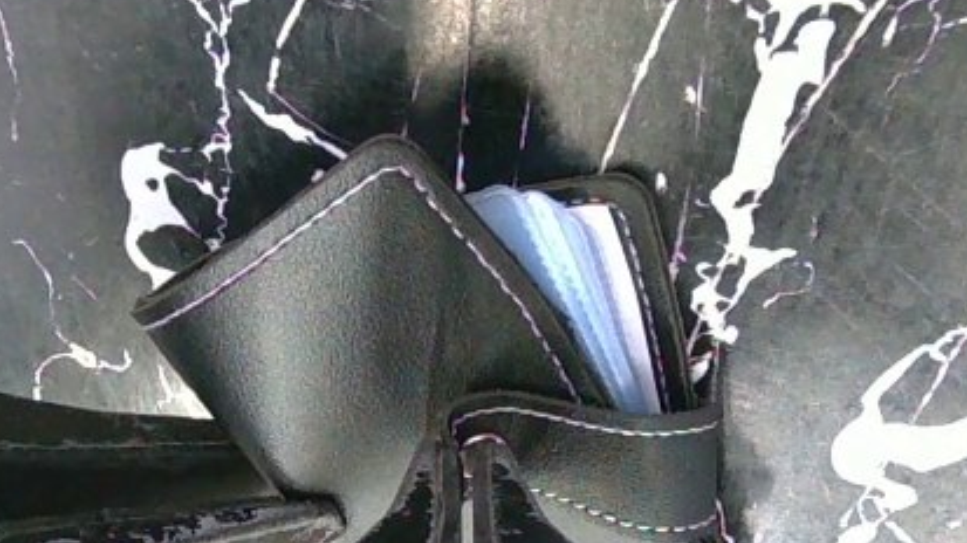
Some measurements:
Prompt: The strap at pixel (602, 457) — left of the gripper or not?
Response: No.

